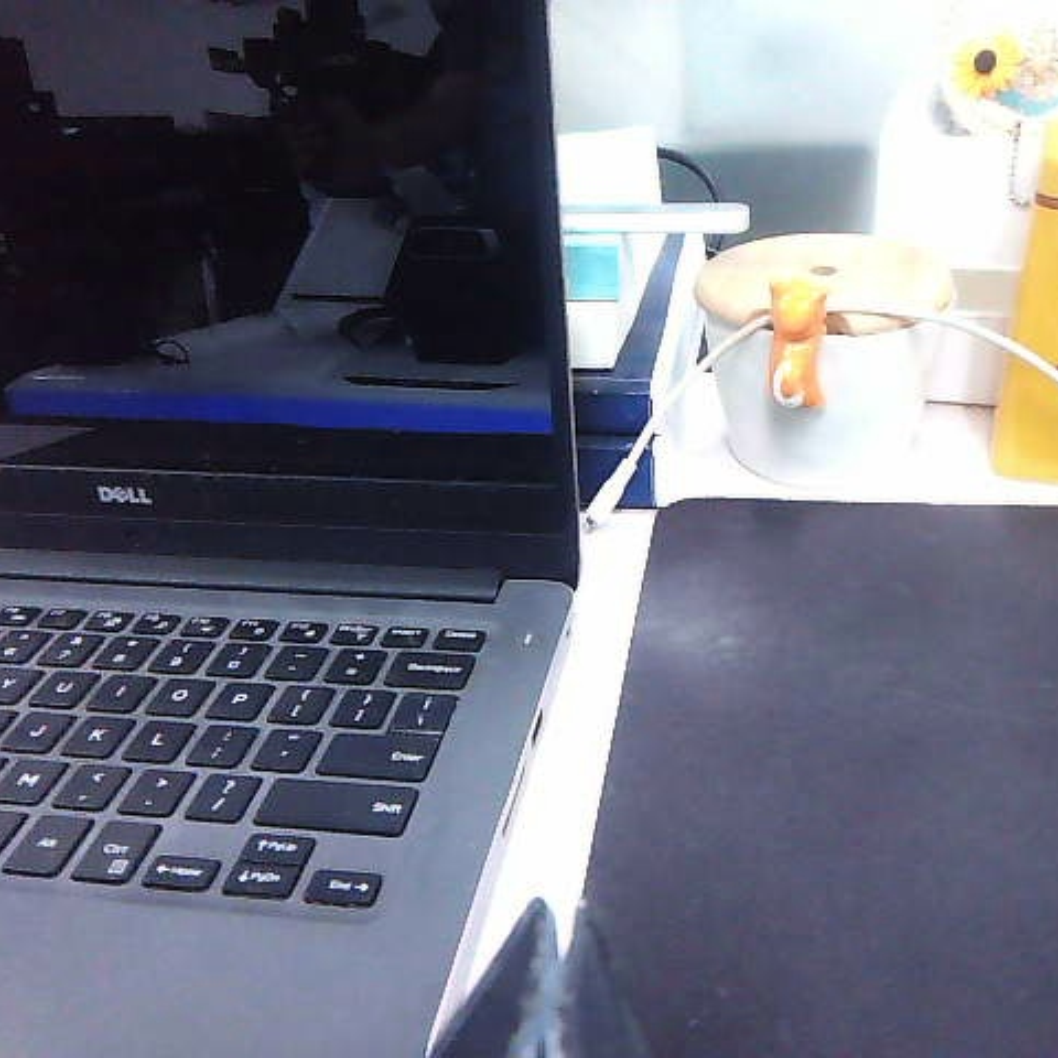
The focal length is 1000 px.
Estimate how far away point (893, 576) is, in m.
0.363
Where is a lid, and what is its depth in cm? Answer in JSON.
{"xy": [862, 270], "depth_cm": 40.8}
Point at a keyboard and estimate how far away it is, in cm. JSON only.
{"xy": [117, 739], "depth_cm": 28.5}
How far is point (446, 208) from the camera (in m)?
0.286
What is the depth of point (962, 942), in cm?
24.0
